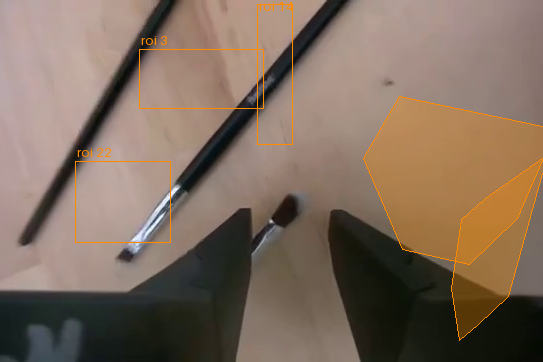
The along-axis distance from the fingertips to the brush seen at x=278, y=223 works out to 0.3 in.
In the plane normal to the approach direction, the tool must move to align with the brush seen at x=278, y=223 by 0.2 in left and 0.1 in up.
